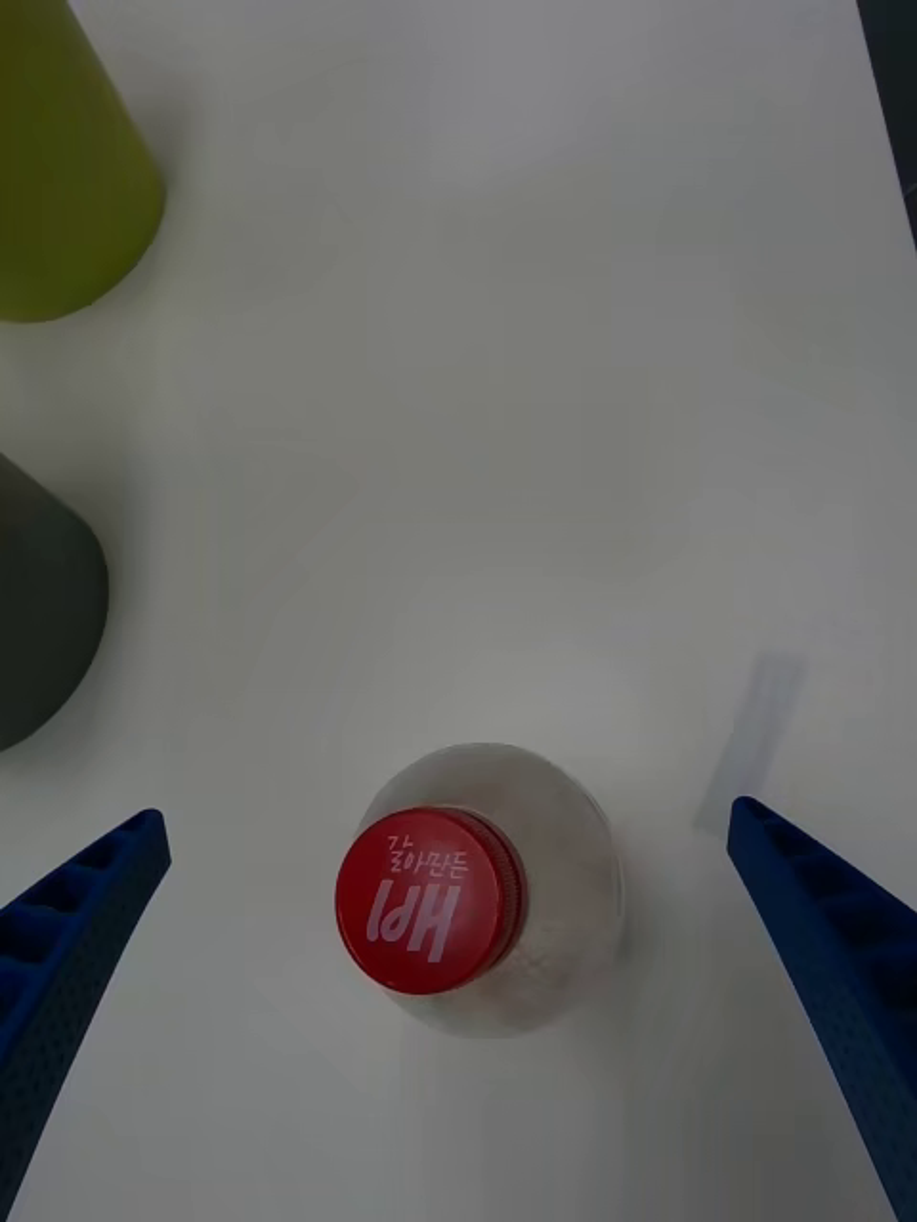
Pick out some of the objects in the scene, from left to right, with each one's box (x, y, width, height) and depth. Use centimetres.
- green cup: [0, 0, 164, 321]; 42.7 cm
- dark gray cup: [0, 456, 109, 294]; 36.0 cm
- bottle with red cap: [336, 745, 289, 290]; 12.2 cm

